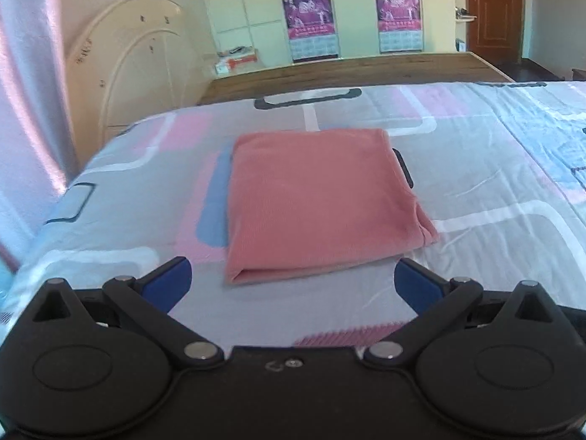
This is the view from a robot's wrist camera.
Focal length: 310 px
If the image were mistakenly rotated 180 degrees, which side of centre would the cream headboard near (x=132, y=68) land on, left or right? Right.
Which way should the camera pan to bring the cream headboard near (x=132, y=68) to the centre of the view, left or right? Left.
